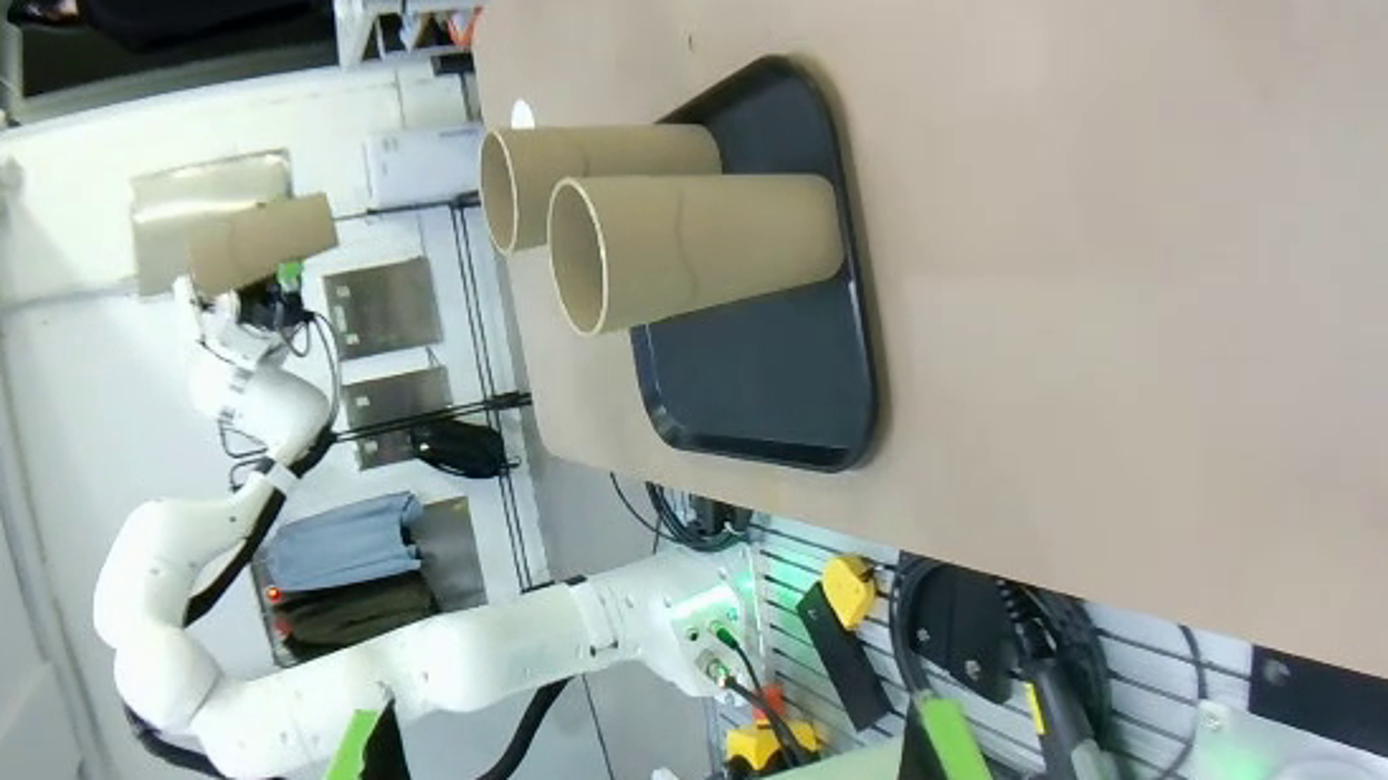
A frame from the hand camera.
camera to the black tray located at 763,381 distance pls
Approximately 64.8 centimeters.
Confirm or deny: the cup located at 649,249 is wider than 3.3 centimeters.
yes
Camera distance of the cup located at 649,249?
About 45.7 centimeters.
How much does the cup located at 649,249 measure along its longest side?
16.6 centimeters, roughly.
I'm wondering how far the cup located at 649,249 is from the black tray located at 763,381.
Approximately 21.4 centimeters.
